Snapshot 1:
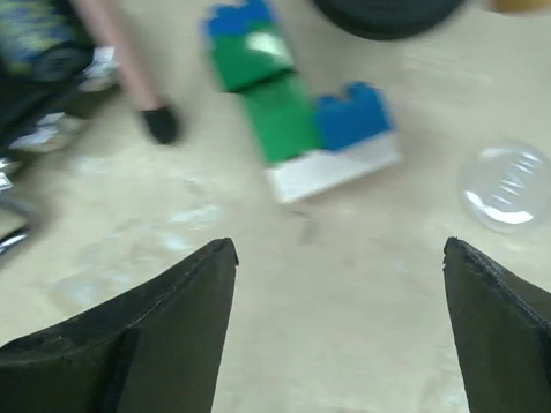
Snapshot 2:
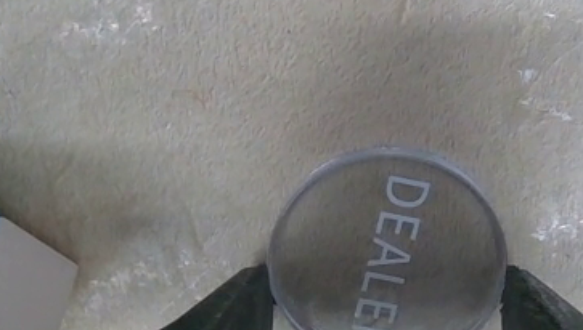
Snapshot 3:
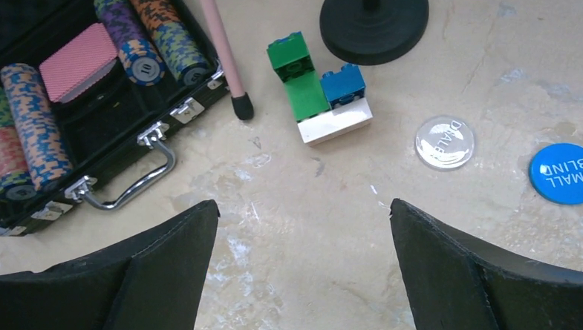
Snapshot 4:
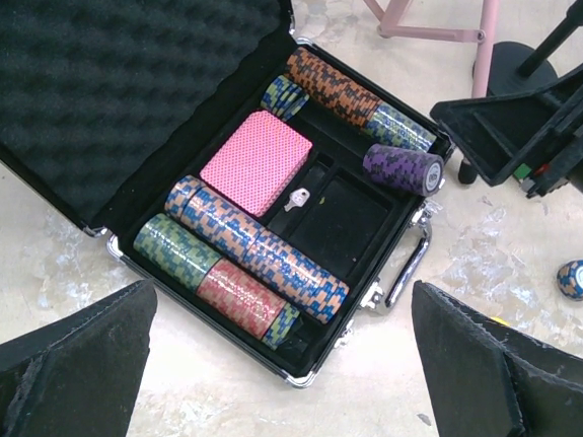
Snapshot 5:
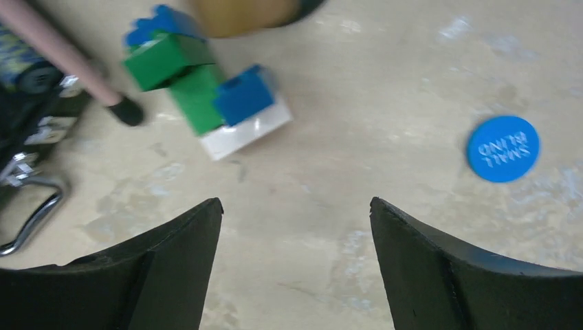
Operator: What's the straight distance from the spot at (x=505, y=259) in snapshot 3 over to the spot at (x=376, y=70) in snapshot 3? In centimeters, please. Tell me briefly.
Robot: About 26.8cm apart.
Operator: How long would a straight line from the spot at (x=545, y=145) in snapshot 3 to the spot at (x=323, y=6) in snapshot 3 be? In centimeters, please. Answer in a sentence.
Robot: My estimate is 24.5cm.
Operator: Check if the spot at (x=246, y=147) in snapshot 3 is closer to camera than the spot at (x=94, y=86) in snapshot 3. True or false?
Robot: true
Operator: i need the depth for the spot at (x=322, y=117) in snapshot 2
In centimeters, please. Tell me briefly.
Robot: About 14.0cm from the camera.
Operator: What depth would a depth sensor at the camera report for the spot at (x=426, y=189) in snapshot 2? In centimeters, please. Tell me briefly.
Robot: Depth: 14.2cm.
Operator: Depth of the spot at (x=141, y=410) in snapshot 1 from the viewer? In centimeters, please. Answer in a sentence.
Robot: It's 8.5cm away.
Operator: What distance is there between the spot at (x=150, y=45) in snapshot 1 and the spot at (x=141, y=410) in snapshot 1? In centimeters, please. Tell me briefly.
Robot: Close to 25.5cm.
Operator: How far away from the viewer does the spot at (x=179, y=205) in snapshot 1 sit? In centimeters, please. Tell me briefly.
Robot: Estimated at 29.8cm.
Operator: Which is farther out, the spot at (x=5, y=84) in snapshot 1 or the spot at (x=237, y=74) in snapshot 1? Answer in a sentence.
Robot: The spot at (x=5, y=84) in snapshot 1 sits farther back.
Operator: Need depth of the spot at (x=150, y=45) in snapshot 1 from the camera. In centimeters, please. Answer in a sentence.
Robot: It's 30.0cm away.
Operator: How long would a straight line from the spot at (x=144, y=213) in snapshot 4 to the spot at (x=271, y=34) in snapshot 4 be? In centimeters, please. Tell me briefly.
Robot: About 23.0cm.
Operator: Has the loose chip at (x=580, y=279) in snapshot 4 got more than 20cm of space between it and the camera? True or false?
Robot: true
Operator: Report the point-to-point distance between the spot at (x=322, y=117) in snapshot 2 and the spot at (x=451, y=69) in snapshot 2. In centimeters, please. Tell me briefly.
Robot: Roughly 2.7cm in a straight line.
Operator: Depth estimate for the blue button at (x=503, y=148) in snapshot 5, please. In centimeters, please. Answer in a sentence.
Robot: That's 21.7cm.
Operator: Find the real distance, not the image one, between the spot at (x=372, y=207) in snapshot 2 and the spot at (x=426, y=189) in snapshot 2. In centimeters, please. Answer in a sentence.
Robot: They're about 1.2cm apart.
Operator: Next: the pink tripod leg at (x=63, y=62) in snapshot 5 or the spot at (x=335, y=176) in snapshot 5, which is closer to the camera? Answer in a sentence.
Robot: The pink tripod leg at (x=63, y=62) in snapshot 5 is closest.
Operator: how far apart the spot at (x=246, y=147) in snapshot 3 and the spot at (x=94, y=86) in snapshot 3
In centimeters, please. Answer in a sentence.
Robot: The distance is about 21.4cm.
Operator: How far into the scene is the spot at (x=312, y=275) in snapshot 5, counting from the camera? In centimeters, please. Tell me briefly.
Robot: 25.6cm, roughly.
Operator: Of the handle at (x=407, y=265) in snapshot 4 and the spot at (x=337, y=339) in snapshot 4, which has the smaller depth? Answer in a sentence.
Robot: That's the spot at (x=337, y=339) in snapshot 4.
